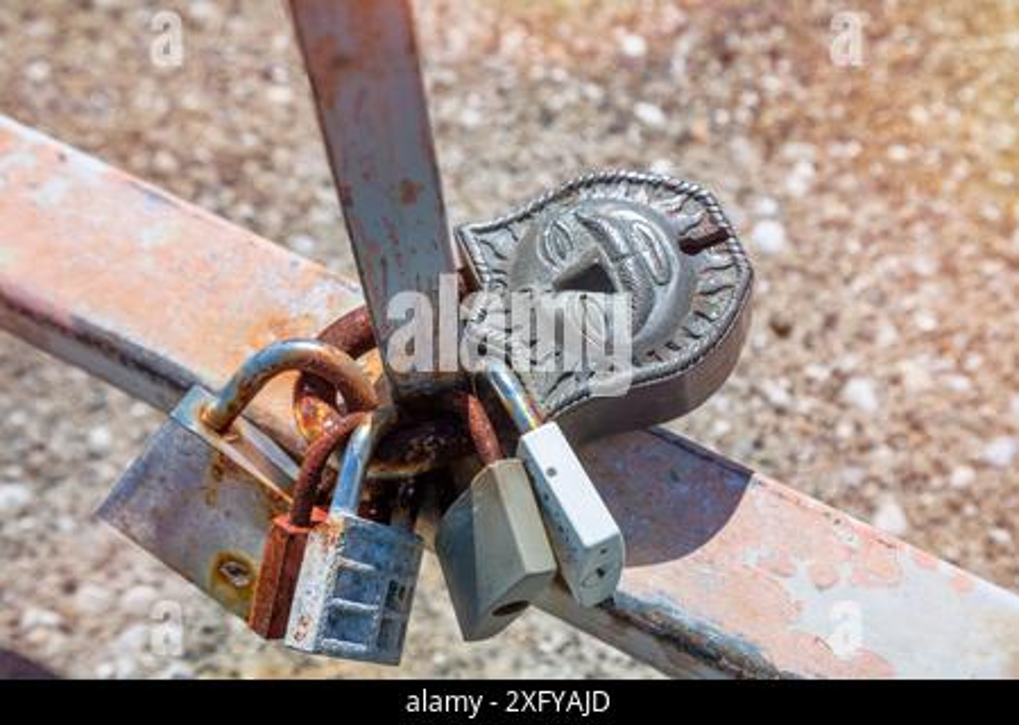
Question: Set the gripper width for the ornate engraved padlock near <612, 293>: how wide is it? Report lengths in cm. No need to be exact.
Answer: 7 centimetres

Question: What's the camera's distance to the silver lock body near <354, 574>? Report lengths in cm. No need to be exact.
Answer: 51 centimetres

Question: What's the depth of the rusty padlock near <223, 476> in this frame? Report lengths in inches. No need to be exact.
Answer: 22 inches

